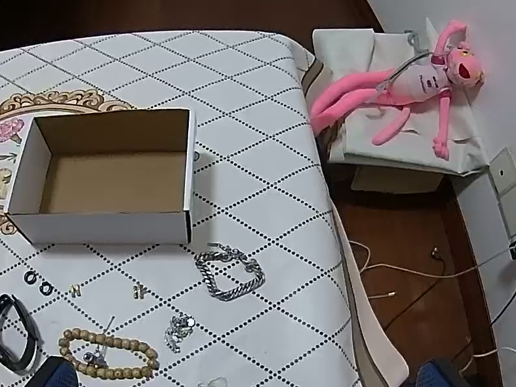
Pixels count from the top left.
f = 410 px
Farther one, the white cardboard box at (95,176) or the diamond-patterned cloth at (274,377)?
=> The white cardboard box
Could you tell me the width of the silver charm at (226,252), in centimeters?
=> About 5.2 cm
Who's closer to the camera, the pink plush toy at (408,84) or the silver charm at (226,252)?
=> The silver charm
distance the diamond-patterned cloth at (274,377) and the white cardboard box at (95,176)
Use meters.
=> About 0.288 m
